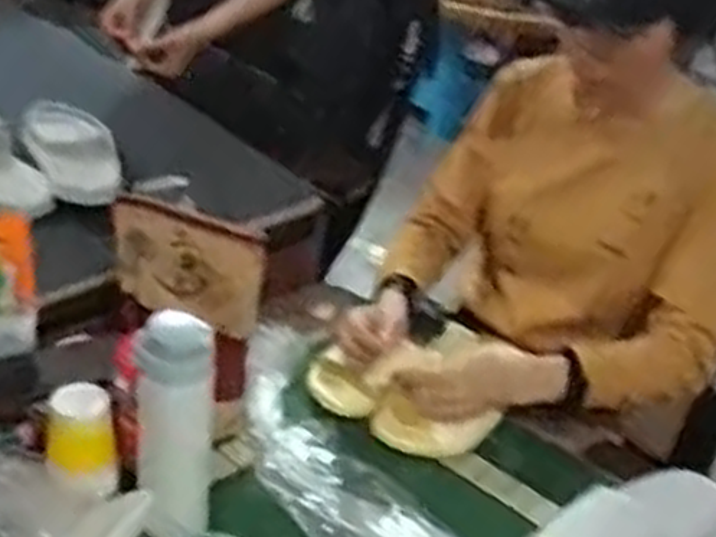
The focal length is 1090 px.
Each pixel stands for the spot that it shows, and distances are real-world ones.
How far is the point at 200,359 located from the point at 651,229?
579 millimetres

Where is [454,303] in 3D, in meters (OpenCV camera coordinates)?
(0.121, 0.044, 1.369)

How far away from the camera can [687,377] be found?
1.116 metres

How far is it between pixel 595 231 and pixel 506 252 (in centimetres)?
11.3

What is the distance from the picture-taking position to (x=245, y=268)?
3.375 feet

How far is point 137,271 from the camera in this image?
3.616ft

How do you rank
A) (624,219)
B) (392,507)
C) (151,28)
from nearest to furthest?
(392,507) → (624,219) → (151,28)

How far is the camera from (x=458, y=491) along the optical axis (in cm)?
112.6

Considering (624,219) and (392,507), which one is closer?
(392,507)

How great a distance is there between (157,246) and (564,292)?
0.496 metres

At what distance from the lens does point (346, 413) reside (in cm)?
115.9

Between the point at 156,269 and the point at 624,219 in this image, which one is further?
the point at 624,219

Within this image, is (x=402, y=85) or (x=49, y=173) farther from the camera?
(x=402, y=85)

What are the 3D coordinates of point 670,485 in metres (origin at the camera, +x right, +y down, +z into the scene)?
(0.297, 0.207, 1.039)

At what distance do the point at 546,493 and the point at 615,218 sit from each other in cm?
34.3

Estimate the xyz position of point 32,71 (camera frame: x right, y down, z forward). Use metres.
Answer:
(-0.458, -0.278, 1.521)

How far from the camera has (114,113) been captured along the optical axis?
1.555 meters

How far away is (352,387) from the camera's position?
1.169 metres

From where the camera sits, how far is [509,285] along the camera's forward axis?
1328 mm

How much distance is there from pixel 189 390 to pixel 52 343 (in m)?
0.304

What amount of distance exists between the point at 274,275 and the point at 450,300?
0.225 meters

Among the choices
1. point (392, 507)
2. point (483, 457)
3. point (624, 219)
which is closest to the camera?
point (392, 507)

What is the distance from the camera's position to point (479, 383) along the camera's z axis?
112.6cm
